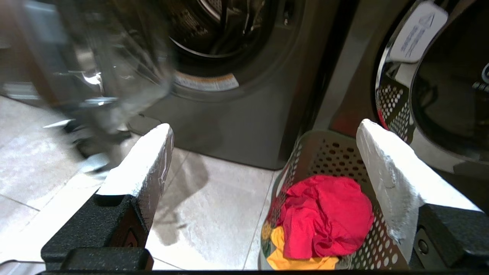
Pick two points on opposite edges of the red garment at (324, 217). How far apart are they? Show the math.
True size ≈ 22.5 cm
Edges: (321, 175), (328, 255)
Apparent size = sqrt((328 - 321)^2 + (255 - 175)^2) = 80 px
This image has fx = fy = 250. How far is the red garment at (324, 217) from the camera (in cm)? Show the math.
Distance from the camera = focal length * true size / apparent size = 250 * 22.5 / 80 = 70.3 cm
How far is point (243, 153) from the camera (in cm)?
86.7
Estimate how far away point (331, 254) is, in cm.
62.2
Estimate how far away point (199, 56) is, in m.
0.650
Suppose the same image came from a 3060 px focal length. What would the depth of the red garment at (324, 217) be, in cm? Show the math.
Distance from the camera = focal length * true size / apparent size = 3060 * 22.5 / 80 = 860.6 cm
